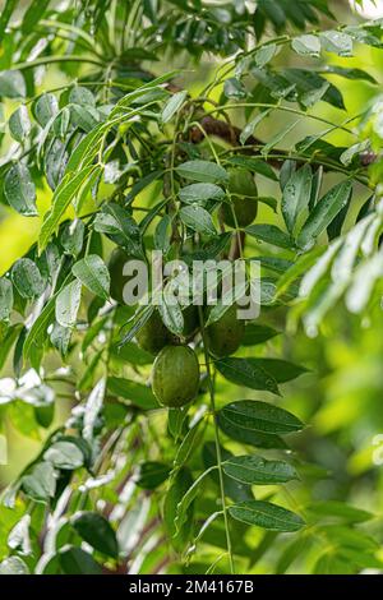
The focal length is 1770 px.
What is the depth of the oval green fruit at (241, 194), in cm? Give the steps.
Opposite edges: (244, 168), (240, 227)
Real span ≈ 5.7 cm
Span in the image = √((244 - 240)² + (227 - 168)²) = 59 px
Distance = focal length · real span / span in the image = 1770 · 5.7 / 59 = 171.0 cm
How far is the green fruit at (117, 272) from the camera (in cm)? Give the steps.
Opposite edges: (119, 247), (117, 302)
Real span ≈ 5.3 cm
Span in the image = √((119 - 117)² + (302 - 247)²) = 55 px
Distance = focal length · real span / span in the image = 1770 · 5.3 / 55 = 170.6 cm
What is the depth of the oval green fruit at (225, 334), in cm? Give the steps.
Opposite edges: (209, 349), (243, 320)
Real span ≈ 4.1 cm
Span in the image = √((243 - 209)² + (349 - 320)²) = 45 px
Distance = focal length · real span / span in the image = 1770 · 4.1 / 45 = 161.3 cm
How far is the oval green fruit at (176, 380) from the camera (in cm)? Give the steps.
Opposite edges: (175, 345), (175, 408)
Real span ≈ 5.6 cm
Span in the image = 408 - 345 = 63 px
Distance = focal length · real span / span in the image = 1770 · 5.6 / 63 = 157.3 cm
